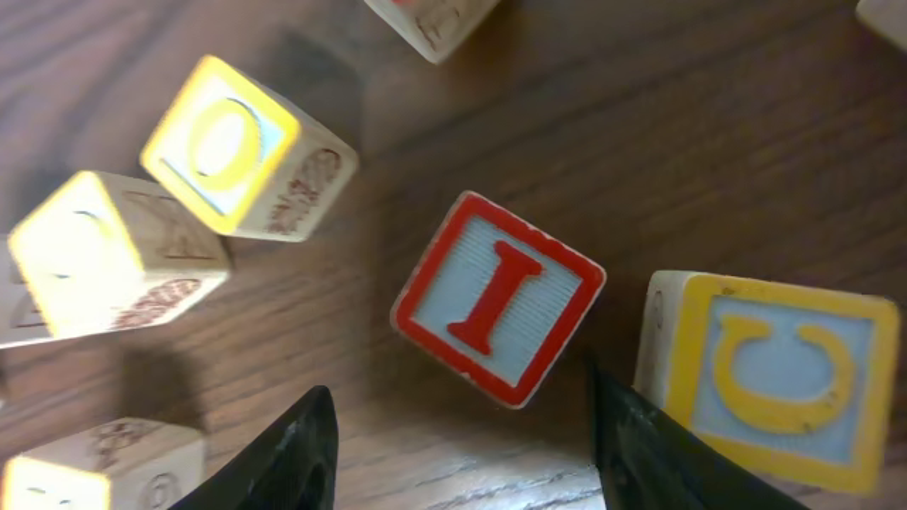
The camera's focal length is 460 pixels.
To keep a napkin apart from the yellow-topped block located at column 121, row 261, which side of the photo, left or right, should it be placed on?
Right

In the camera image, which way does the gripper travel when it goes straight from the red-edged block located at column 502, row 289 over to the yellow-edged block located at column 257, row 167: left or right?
Left

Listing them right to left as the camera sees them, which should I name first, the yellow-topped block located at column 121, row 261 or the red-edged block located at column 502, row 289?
The red-edged block

